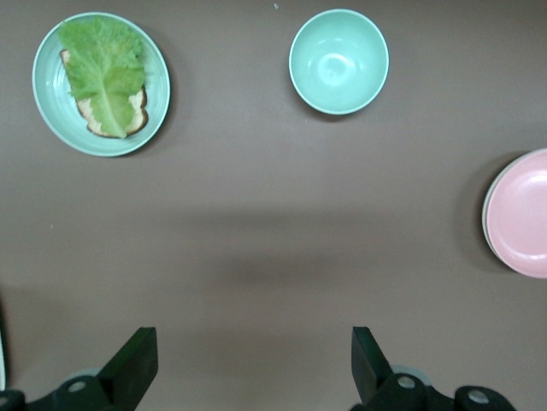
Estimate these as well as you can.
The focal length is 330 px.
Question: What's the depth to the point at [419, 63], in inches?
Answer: 19.4 inches.

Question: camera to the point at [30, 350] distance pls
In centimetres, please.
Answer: 57.4 centimetres.

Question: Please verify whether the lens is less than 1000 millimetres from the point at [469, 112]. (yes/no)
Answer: Yes.

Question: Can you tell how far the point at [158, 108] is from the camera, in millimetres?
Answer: 497 millimetres.

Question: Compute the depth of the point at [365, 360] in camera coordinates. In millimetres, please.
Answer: 124 millimetres.

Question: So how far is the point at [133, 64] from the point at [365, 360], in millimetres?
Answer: 487 millimetres.

